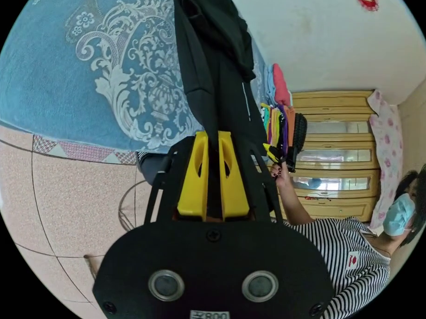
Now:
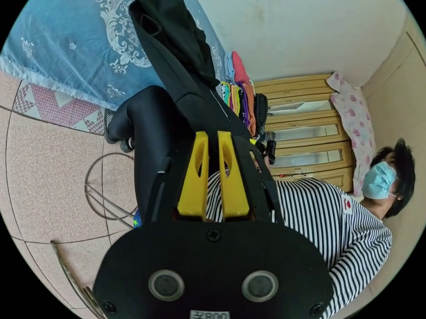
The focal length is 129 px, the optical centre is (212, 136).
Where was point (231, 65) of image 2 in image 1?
[271, 81]
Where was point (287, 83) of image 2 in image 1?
[326, 97]
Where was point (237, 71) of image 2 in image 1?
[278, 89]
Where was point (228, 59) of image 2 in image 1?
[268, 72]
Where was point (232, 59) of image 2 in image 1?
[272, 73]
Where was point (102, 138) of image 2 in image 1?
[134, 167]
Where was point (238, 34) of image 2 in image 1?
[280, 44]
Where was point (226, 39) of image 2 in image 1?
[267, 49]
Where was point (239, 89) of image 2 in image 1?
[280, 114]
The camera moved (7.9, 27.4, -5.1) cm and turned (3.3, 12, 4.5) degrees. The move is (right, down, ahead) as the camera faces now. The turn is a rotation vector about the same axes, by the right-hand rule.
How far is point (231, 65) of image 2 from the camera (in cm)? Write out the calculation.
In image 1: (271, 81)
Lens distortion: too large to triangulate
Estimated depth ≈ 125.0 cm
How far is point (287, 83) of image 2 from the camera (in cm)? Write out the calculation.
In image 1: (326, 97)
Lens distortion: too large to triangulate
Estimated depth ≈ 179.1 cm
